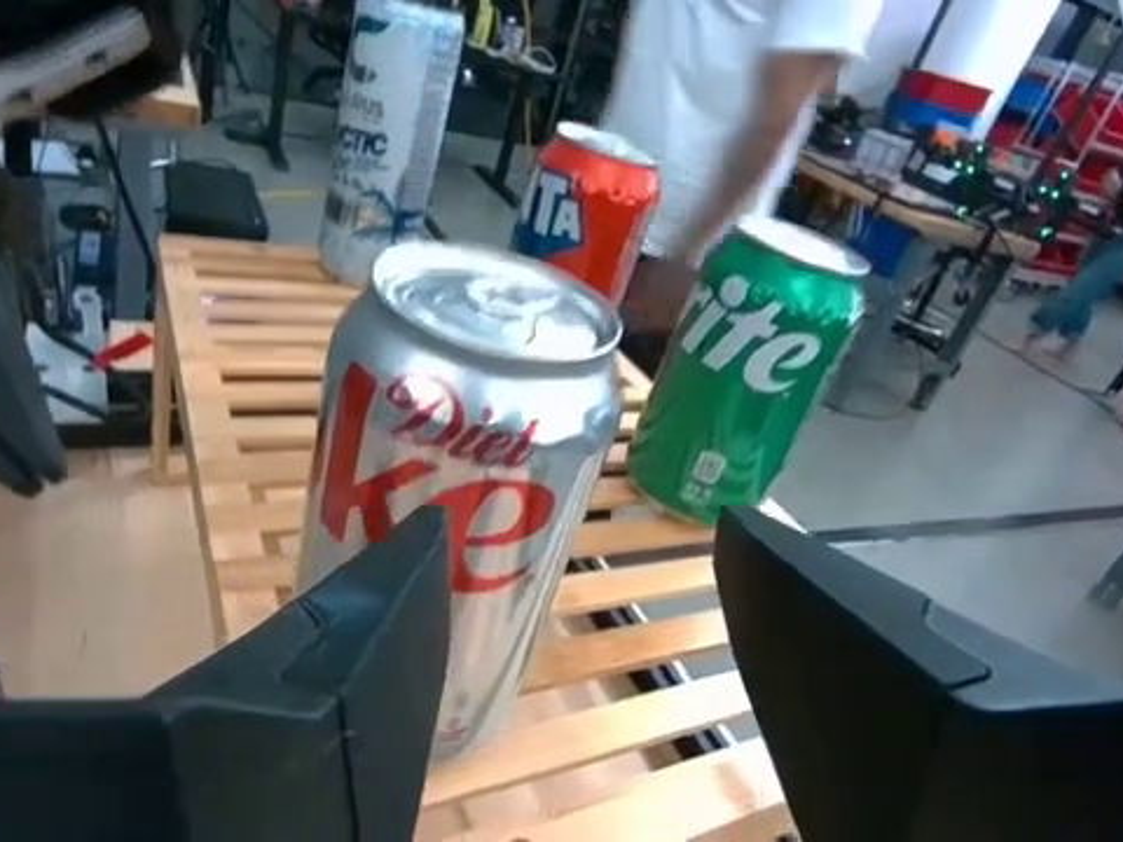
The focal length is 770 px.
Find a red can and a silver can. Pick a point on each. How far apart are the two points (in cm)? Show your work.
Red can: at (590, 202), depth ≈ 35.7 cm
Silver can: at (471, 389), depth ≈ 14.1 cm
Offset across the image ≈ 10.2 cm
Depth offset = 35.7 - 14.1 = 21.6 cm
Total distance = √(offset across the image² + depth offset²) = √(10.2² + 21.6²) = 23.9 cm
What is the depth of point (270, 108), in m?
4.033
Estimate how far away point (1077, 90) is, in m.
4.571
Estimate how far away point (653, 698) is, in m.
0.241
